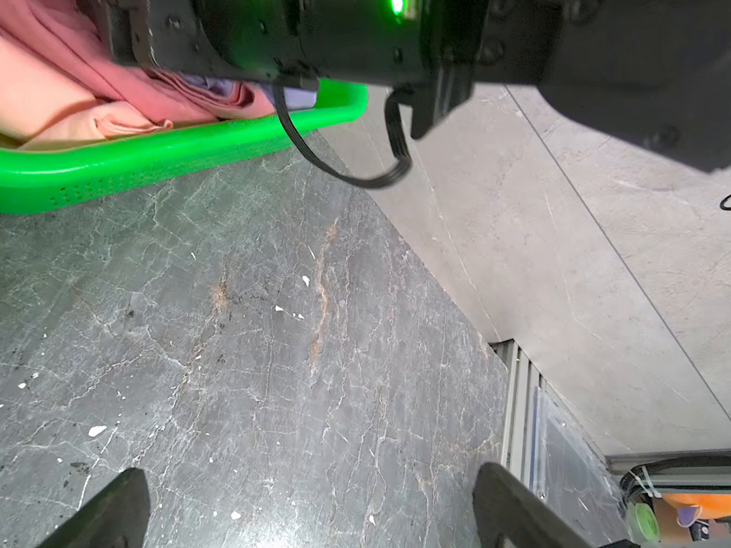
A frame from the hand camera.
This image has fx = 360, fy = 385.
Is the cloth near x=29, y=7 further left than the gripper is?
Yes.
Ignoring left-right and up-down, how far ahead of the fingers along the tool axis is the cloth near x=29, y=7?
16.2 centimetres.
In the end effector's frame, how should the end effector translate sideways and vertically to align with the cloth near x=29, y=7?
14.1 centimetres left; 12.4 centimetres up.
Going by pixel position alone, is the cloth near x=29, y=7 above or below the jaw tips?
Above.
